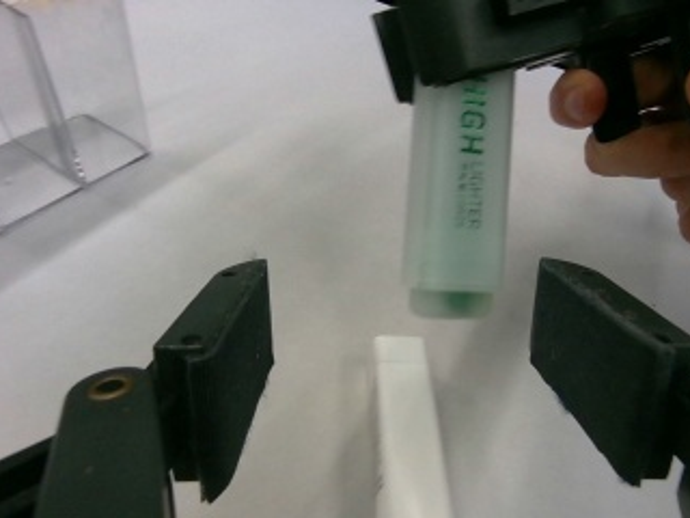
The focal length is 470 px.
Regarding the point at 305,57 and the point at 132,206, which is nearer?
the point at 132,206

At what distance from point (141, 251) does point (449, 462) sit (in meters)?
0.155

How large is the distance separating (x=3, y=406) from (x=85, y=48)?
14.2 centimetres

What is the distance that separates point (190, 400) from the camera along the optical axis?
0.069m

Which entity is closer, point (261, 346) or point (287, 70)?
point (261, 346)

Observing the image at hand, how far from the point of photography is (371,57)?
38.4 cm

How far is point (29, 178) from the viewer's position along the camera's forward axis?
20.7 cm

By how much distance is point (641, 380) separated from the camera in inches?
2.69

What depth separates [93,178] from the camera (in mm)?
235

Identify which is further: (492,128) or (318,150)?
(318,150)

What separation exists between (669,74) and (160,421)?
0.176 metres

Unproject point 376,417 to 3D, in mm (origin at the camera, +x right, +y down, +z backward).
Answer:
(11, 52, -154)

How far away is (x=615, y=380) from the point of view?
0.074 meters

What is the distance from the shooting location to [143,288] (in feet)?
0.646

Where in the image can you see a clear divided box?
(5, 130)

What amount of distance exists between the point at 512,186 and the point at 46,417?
0.830 feet

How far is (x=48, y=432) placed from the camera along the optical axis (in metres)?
0.153

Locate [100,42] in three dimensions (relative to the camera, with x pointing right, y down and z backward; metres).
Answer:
(-0.104, -0.093, -0.204)
